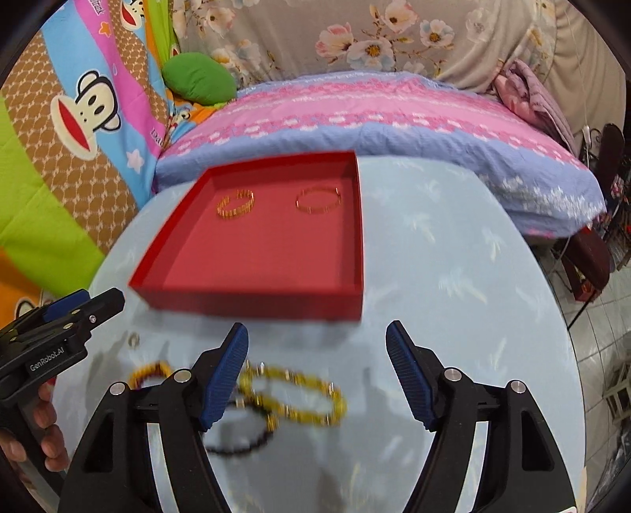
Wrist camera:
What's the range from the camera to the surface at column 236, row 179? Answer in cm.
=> 36.7 cm.
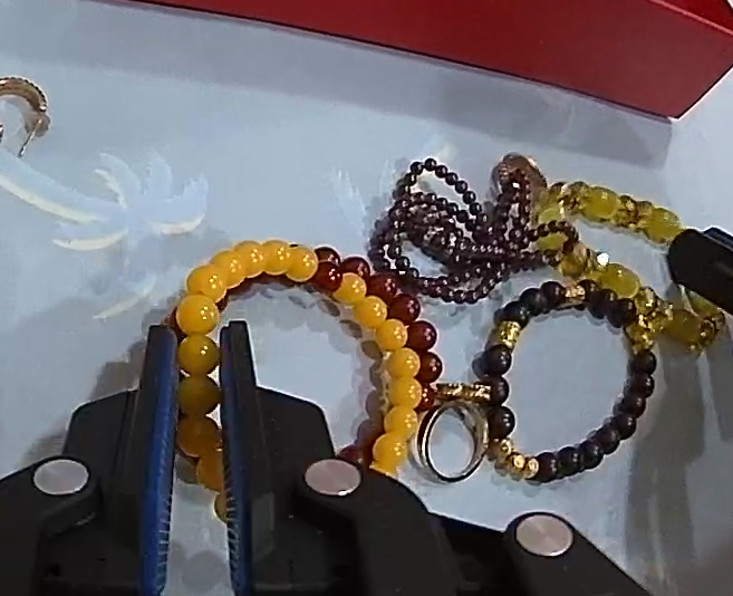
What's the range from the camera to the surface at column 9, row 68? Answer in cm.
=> 14.6 cm.
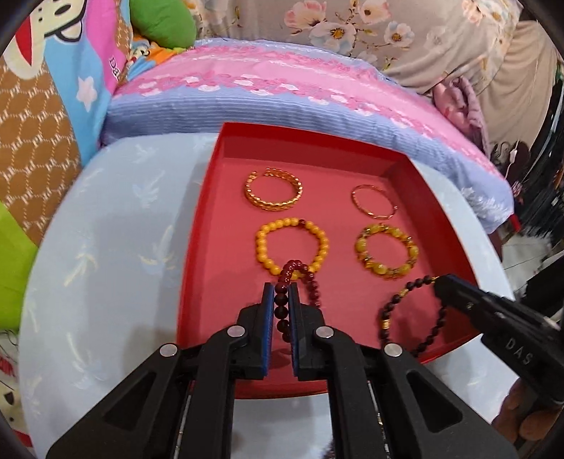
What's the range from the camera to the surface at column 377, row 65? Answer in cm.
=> 84.0 cm.
